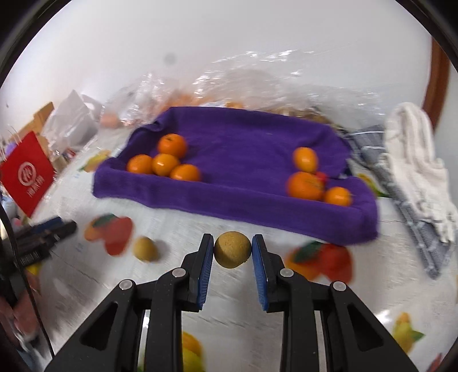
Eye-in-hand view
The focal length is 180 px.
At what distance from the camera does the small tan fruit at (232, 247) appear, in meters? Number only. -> 0.106
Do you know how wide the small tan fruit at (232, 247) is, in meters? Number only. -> 0.025
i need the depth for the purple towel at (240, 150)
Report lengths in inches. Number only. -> 10.5
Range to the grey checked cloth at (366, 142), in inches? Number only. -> 10.1
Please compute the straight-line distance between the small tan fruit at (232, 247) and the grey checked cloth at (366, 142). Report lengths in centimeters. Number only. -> 32.6
